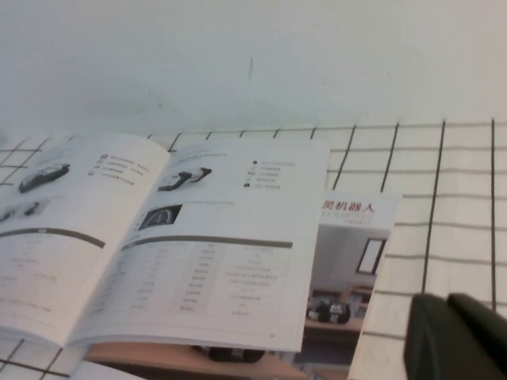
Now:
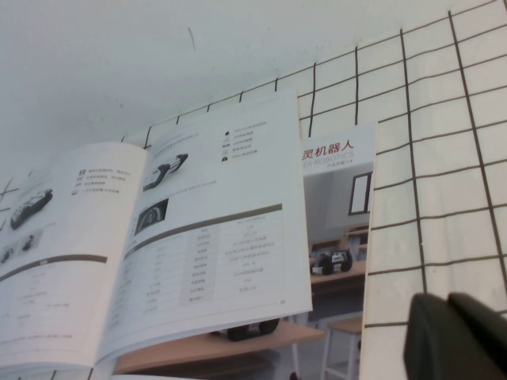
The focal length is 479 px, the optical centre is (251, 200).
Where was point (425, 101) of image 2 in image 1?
[451, 191]
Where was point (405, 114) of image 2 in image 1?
[431, 197]
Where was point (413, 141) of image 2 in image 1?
[433, 223]
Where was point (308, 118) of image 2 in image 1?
[336, 172]
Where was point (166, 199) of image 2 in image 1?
[180, 205]
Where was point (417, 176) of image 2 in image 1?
[429, 256]
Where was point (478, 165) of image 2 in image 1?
[490, 263]
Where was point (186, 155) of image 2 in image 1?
[210, 170]
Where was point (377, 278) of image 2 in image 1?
[371, 339]
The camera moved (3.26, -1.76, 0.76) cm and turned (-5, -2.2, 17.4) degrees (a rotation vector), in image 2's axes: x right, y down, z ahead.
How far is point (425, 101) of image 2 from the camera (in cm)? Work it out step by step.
Same point in image 1: (451, 191)
Lens distortion: small
With the camera's turn undone = (451, 191) rotated by (5, 2.2, -17.4) degrees = (456, 85)
Parallax in x = 456 − 425 = 31 px
Pixels from centre = 456 − 251 = 205 px
Depth = (focal length × move right − pixels from centre × move ahead) ÷ parallax = (479 × 3.26 − 205 × 0.76) ÷ 31 = (1561.54 − 155.8) ÷ 31 = 1405.74 ÷ 31 = 45.3 cm
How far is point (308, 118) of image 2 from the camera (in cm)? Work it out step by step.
Same point in image 1: (336, 172)
Lens distortion: small
With the camera's turn undone = (336, 172) rotated by (5, 2.2, -17.4) degrees = (337, 103)
Parallax in x = 337 − 308 = 29 px
Pixels from centre = 337 − 251 = 86 px
Depth = (focal length × move right − pixels from centre × move ahead) ÷ parallax = (479 × 3.26 − 86 × 0.76) ÷ 29 = (1561.54 − 65.36) ÷ 29 = 1496.18 ÷ 29 = 51.6 cm
